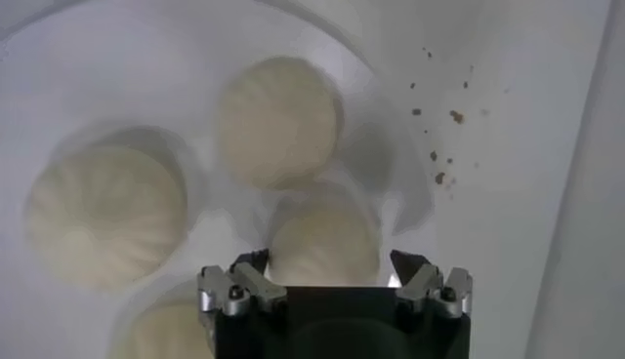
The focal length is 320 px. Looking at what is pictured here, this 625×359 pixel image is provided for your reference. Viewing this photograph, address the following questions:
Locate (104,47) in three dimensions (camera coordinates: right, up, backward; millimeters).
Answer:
(-120, 76, -179)

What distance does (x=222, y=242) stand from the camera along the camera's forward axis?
221 mm

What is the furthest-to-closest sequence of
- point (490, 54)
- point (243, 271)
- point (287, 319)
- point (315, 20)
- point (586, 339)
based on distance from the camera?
1. point (586, 339)
2. point (490, 54)
3. point (315, 20)
4. point (243, 271)
5. point (287, 319)

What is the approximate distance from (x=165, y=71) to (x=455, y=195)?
9.79 inches

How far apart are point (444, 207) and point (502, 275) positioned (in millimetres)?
100

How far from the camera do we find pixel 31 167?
0.179 meters

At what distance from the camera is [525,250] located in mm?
316

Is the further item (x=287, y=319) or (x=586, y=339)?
(x=586, y=339)

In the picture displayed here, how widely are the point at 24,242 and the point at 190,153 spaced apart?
4.11 inches

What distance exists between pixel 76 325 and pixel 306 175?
6.77 inches

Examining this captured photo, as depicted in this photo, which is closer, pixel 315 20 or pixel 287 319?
pixel 287 319

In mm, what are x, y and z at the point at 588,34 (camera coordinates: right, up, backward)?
(279, 150, -326)

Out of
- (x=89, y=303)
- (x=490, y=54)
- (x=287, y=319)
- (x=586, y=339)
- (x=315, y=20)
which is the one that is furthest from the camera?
(x=586, y=339)

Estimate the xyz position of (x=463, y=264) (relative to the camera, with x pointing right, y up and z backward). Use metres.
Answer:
(0.135, -0.077, -0.293)

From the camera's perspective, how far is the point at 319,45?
0.699 feet

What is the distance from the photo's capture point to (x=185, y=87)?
201 millimetres

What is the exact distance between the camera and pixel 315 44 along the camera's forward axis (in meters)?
0.212

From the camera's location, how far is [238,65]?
207 millimetres

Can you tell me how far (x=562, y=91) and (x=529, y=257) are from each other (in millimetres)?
170

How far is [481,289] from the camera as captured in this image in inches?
11.89

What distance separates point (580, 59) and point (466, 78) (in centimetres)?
14.8

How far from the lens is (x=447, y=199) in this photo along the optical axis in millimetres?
283

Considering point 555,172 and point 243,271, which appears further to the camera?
point 555,172
